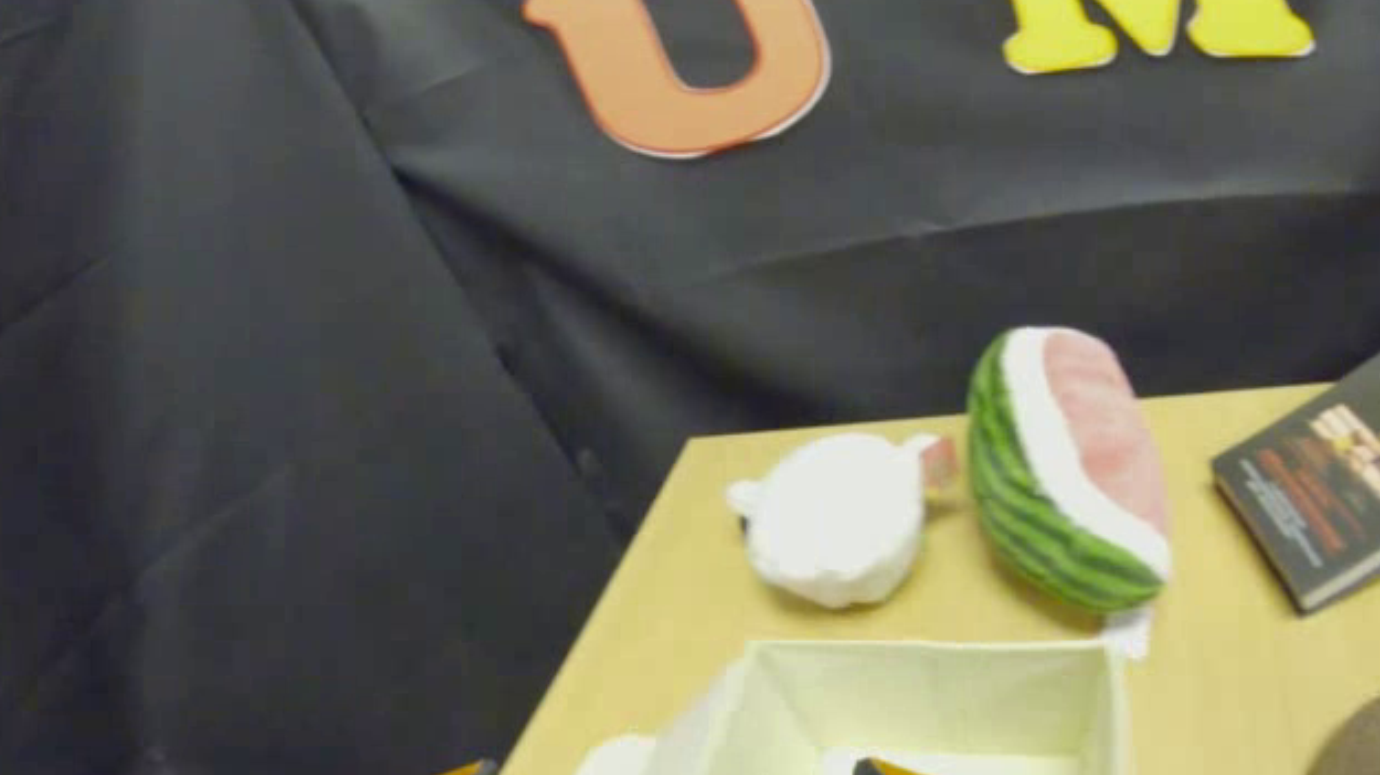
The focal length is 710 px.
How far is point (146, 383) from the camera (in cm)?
59.4
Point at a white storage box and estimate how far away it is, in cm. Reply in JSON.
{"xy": [807, 756], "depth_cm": 41.3}
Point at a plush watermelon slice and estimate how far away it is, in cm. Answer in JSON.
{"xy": [1067, 464], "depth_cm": 44.1}
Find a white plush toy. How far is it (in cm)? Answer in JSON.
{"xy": [835, 517], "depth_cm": 53.0}
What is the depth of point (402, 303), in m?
0.845
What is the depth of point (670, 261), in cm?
82.0
